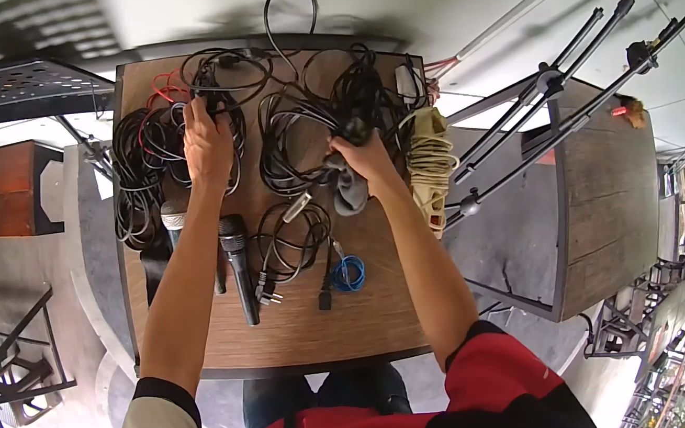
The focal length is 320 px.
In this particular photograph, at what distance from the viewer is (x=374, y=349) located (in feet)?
1.97

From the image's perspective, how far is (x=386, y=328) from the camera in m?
0.60

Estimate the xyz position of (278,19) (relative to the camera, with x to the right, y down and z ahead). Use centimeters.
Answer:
(-9.8, -33.8, 47.9)

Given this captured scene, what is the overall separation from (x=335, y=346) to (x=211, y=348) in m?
0.23

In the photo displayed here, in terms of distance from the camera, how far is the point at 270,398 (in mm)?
585

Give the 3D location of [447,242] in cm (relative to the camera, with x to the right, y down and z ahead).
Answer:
(49.7, 13.3, 146.2)

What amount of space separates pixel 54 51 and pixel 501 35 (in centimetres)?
94.9

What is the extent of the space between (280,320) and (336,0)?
1.915 feet

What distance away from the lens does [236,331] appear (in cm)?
52.7

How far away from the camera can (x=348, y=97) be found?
54.0cm

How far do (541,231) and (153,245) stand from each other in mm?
1859

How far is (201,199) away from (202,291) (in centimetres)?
11.9

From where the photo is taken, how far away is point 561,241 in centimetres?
74.0

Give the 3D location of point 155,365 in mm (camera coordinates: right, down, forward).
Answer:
(-172, 151, 245)

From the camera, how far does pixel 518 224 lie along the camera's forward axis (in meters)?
1.54

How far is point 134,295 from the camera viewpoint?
473 millimetres

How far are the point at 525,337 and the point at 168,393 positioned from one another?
6.372 feet

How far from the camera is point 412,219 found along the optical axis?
1.332ft
